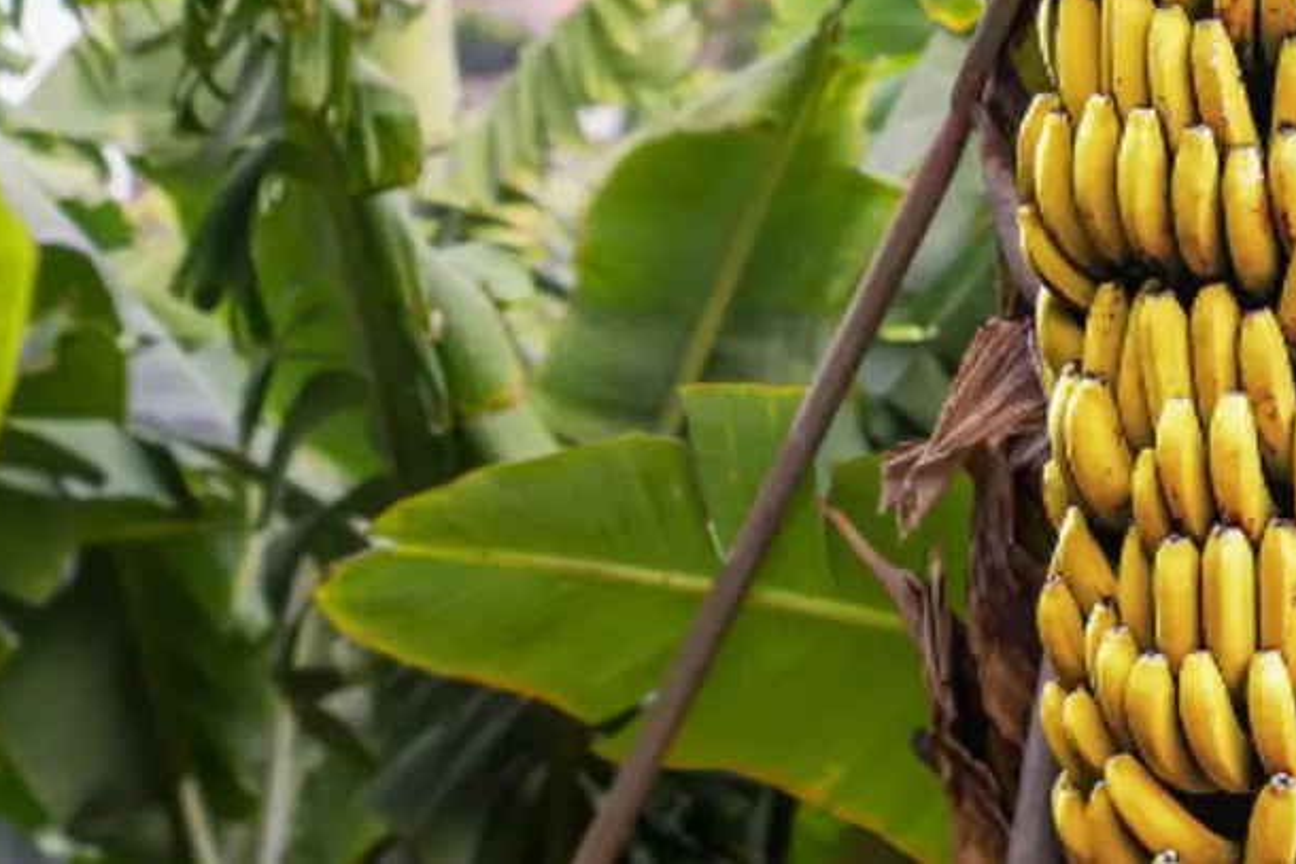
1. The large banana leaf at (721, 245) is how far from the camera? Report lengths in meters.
3.692 m
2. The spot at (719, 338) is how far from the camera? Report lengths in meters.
3.776 m
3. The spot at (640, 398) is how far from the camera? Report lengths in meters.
3.795 m
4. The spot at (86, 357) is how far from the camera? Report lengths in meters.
3.729 m
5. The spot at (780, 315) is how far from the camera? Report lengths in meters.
3.744 m
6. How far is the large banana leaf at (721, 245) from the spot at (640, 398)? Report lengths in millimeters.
277 mm
